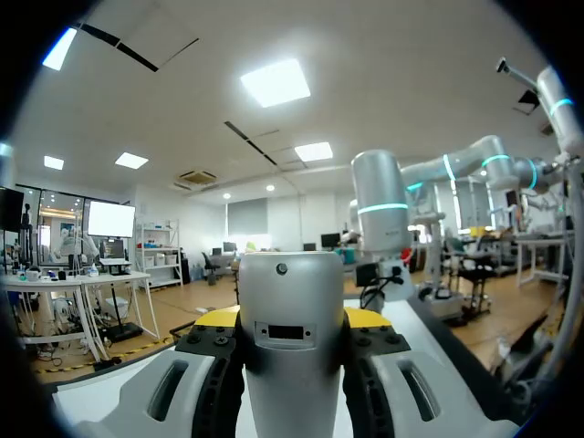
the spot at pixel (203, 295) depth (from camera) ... 3.438 meters
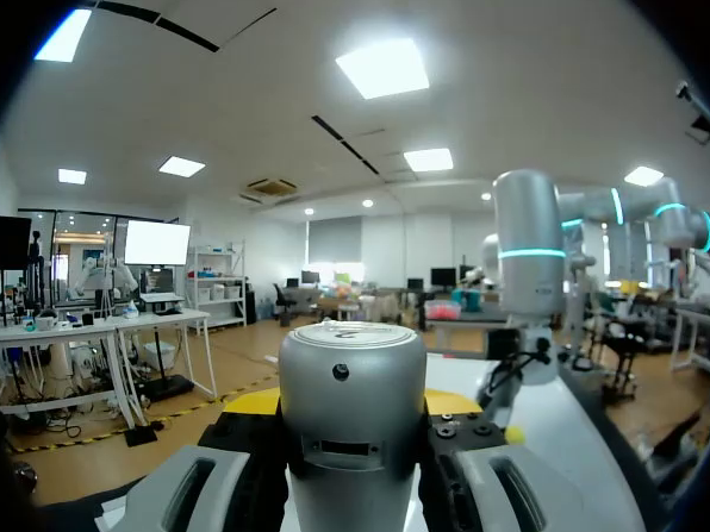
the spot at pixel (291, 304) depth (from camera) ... 5.383 meters
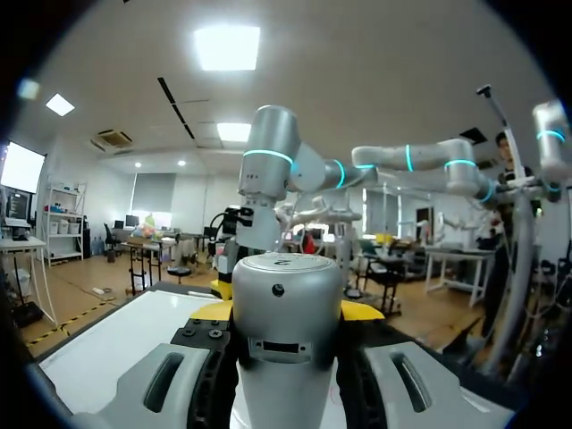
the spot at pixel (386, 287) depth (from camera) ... 2.022 meters
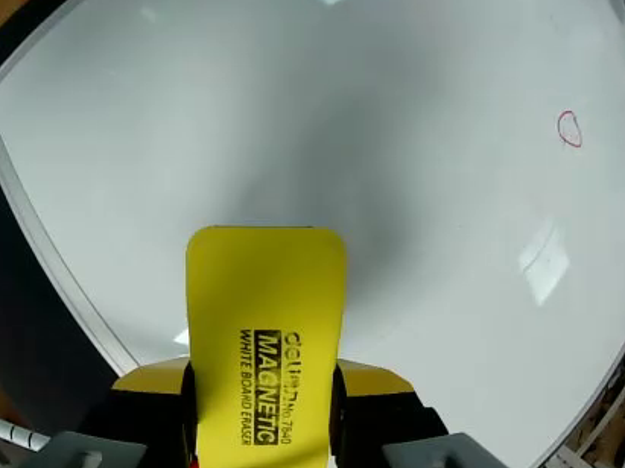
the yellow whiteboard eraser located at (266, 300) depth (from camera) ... 0.087 meters
